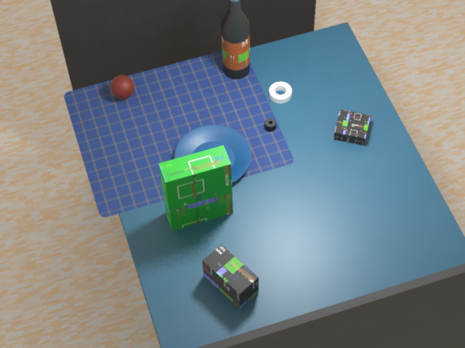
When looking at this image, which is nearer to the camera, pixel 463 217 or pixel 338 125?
pixel 338 125

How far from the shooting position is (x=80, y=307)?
316.6 centimetres

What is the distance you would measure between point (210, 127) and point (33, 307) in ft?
3.301

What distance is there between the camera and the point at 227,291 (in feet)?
7.517

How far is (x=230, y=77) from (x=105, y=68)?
1.699 feet

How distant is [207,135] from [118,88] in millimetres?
280

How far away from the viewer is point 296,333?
6.956ft

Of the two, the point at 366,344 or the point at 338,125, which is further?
the point at 338,125

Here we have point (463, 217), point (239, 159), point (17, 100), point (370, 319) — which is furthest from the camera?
point (17, 100)

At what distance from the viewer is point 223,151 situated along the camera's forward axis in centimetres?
229.5

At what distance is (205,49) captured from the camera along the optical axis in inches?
122.66

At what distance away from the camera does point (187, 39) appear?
3.049 meters

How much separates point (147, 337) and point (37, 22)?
1.481 meters

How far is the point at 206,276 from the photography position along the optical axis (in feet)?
7.691

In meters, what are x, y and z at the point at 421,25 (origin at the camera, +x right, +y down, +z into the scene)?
(0.753, -0.594, 3.837)

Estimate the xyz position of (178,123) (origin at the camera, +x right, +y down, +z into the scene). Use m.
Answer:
(-0.147, -0.137, 2.622)

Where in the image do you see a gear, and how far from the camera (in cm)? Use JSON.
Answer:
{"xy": [270, 125], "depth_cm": 258.4}

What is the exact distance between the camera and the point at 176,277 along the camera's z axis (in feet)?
7.733
